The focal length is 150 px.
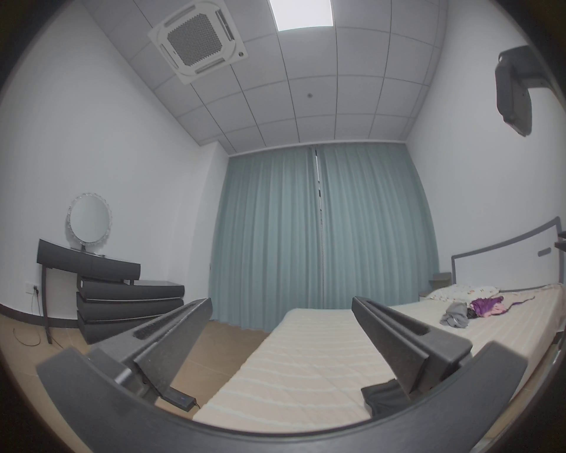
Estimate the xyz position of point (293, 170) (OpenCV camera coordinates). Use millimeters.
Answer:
(186, -910, 2373)

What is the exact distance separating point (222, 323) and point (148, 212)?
1813 millimetres

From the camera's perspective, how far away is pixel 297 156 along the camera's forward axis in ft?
8.02

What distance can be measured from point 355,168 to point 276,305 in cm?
229.3

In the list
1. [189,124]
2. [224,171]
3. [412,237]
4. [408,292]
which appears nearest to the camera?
[408,292]

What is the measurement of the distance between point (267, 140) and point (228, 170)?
907mm

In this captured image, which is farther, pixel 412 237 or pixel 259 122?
pixel 259 122

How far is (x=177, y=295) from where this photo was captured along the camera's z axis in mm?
1542

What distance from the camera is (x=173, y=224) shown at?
196.8 cm

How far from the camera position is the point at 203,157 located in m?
2.34

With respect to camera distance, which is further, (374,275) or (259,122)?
(259,122)

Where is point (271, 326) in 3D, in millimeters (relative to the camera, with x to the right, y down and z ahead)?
(-132, 1288, 1750)

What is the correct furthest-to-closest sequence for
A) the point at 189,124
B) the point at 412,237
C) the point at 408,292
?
1. the point at 189,124
2. the point at 412,237
3. the point at 408,292

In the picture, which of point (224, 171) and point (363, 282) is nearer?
point (363, 282)

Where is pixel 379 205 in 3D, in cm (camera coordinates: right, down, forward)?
(136.1, -29.3, 191.1)

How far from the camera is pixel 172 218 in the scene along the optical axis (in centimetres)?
195.5

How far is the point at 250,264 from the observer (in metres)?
2.06

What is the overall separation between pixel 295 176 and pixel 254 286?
172.5 centimetres

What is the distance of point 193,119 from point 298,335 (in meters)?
2.96

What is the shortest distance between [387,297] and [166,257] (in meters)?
2.96

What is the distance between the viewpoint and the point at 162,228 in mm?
1776

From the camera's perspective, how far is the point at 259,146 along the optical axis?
256.5 centimetres

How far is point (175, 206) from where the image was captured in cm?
200.3
